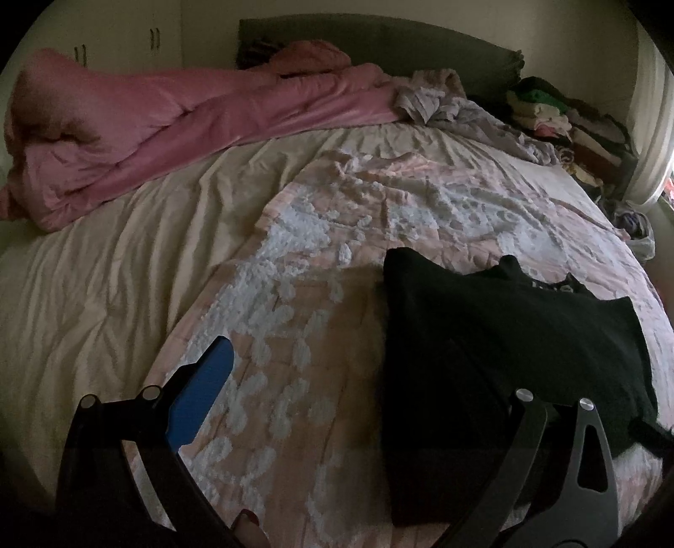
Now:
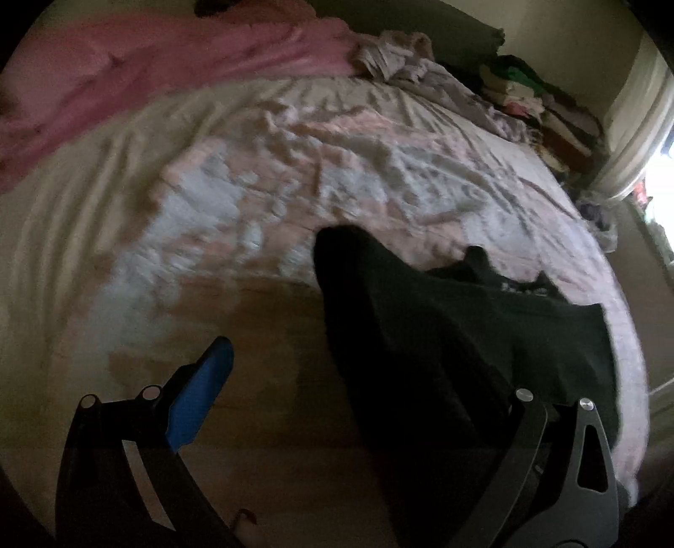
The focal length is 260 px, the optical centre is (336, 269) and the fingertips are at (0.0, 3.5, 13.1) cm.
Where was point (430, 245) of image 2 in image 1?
[472, 257]
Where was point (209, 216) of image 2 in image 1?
[306, 240]
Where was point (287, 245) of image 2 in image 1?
[371, 259]
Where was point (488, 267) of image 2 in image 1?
[518, 270]
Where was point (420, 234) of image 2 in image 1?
[464, 249]
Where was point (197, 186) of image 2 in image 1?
[293, 219]
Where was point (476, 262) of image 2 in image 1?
[508, 267]
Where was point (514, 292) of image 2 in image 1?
[542, 288]
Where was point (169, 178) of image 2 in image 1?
[270, 213]
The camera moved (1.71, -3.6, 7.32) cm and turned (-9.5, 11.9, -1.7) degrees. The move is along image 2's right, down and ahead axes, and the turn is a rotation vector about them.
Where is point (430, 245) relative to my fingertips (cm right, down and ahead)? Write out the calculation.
Same point in image 1: (472, 257)
Lens distortion: large, but it mostly cancels out here
Corrected for the turn = (472, 257) rotated by (9.5, -11.9, 1.7) degrees = (412, 219)
Disparity in y = 219 − 245 = -26 px
Pixels from centre = 219 − 269 = -50 px
Depth = (focal length × move down − pixels from centre × move ahead) ÷ disparity = (260 × (-3.6) − (-50) × 7.32) ÷ (-26) = (-936 − (-366)) ÷ (-26) = -570 ÷ (-26) = 21.9 cm
Right of the camera ≈ 8.4 cm
Down from the camera ≈ -2.1 cm
From the fingertips = (right, down, depth) − fingertips = (8.4, -2.1, 21.9) − (0.0, 3.5, 13.1) = (8.4, -5.6, 8.8) cm
Between the fingers? no
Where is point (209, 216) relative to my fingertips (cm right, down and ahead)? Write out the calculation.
Same point in image 1: (306, 240)
Lens distortion: too large to triangulate
Depth by eye ≈ 19.1 cm
Right of the camera ≈ -10.4 cm
Down from the camera ≈ -4.3 cm
From the fingertips = (right, down, depth) − fingertips = (-10.4, -4.3, 19.1) − (0.0, 3.5, 13.1) = (-10.4, -7.8, 6.0) cm
Between the fingers? no
